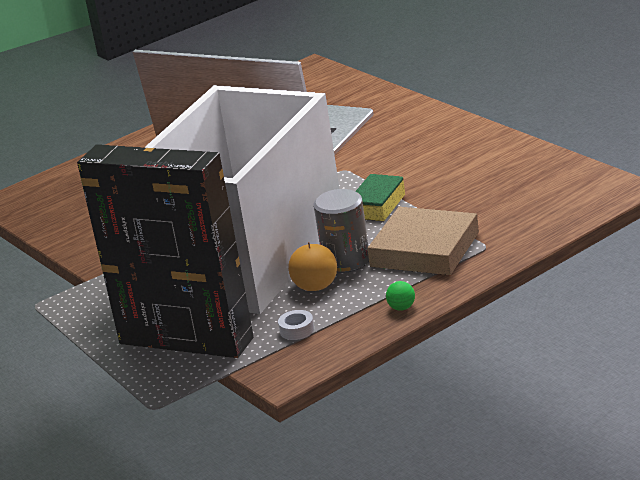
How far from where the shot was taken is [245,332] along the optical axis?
2327 millimetres

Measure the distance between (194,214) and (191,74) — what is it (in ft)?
2.110

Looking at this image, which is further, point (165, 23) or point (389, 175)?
point (165, 23)

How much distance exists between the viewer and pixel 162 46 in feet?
17.309

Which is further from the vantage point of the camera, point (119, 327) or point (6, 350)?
point (6, 350)

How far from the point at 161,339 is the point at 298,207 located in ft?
1.009

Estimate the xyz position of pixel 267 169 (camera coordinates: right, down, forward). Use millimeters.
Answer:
(-77, -103, 2383)

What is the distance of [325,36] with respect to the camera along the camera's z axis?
16.932 feet

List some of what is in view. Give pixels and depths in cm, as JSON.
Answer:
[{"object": "box", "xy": [423, 240], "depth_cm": 246.3}]

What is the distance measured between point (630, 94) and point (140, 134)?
1900mm

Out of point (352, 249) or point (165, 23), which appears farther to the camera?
point (165, 23)

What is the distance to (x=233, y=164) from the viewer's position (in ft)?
8.741

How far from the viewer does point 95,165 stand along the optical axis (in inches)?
87.90

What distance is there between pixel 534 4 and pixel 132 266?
3.108m

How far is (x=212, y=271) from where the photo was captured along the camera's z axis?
88.51 inches

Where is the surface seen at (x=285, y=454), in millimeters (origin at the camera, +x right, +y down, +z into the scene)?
(-69, 432, 3270)

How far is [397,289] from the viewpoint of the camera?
2347 mm

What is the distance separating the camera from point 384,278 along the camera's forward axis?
2450 mm
